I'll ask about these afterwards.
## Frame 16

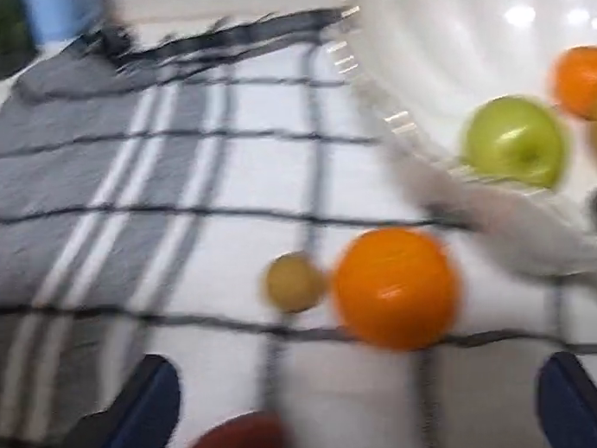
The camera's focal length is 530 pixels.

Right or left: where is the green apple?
right
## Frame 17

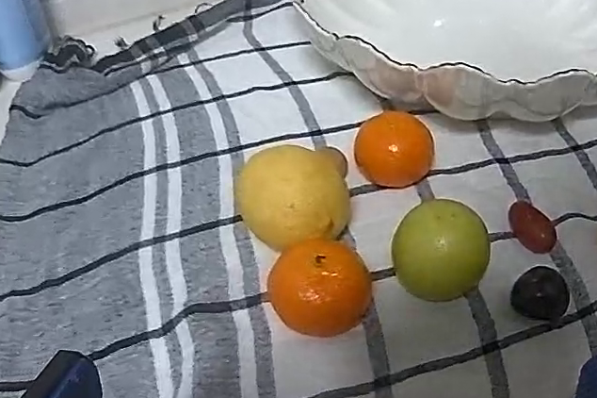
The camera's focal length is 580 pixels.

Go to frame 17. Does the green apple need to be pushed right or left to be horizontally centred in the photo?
left
